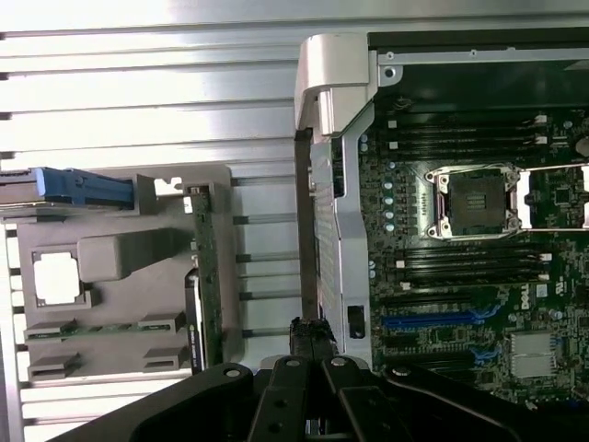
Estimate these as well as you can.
Camera-to-point [153, 348] range?

0.370 metres.

Can you tell how far point [257, 36] is from the camera?

0.370 metres.

Need the farther of point [497, 222] and point [277, 425] from the camera.

Point [497, 222].

What is the direct line distance between point [257, 36] and point [153, 348]?

0.338 metres.

Please identify which of point [421, 273] and point [329, 200] is nearest the camera.

Point [329, 200].

Next, the distance between point [277, 425] and point [155, 109].

0.364 metres.

Compute the depth of point [155, 109] in camera coordinates.

0.371 metres.

How long would a straight line from point [421, 273] to point [497, 222] be?

0.094 metres.

